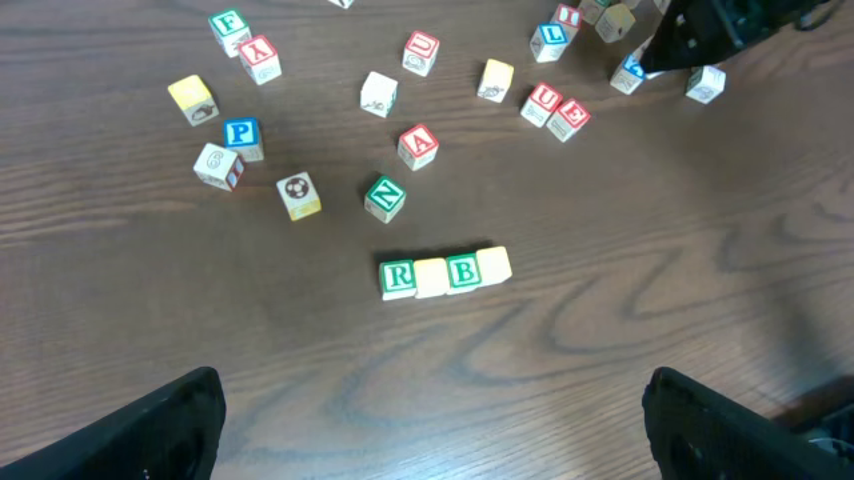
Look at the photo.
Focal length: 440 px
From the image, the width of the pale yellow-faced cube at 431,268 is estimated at 3.1cm.
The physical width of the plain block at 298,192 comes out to 3.0cm.
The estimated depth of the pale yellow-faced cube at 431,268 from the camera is 39.7cm.
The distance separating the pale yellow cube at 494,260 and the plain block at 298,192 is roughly 19.3cm.
